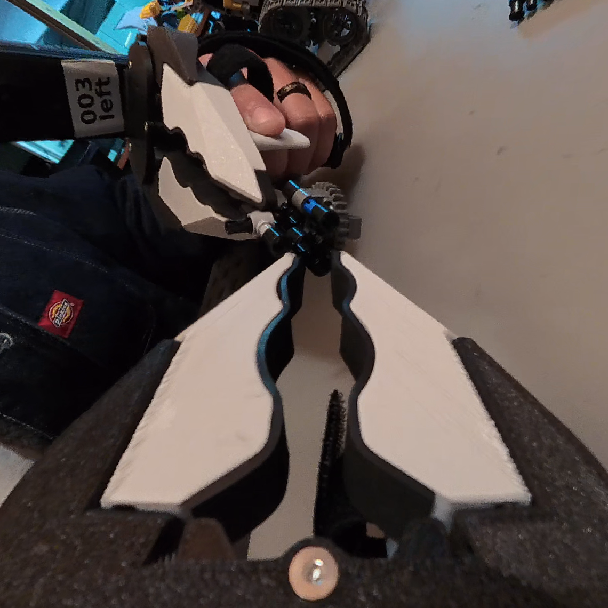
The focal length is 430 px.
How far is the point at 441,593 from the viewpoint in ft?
0.16

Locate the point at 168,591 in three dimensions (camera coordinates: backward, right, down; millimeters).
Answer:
(-51, -15, 33)

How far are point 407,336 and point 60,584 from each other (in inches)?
2.83

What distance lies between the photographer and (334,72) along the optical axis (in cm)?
40.3

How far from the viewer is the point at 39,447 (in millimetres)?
288

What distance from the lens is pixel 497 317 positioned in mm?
161

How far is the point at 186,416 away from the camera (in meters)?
0.08

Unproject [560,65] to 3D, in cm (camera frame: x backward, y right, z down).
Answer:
(-18.2, 11.3, -10.5)

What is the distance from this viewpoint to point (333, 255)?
0.427 ft

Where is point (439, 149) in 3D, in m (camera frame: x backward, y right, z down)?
(-0.231, 0.075, -0.085)

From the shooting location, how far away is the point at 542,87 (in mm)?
186

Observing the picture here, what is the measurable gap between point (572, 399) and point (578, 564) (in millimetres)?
87

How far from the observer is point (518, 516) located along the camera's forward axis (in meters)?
0.06

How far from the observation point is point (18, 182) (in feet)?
1.33
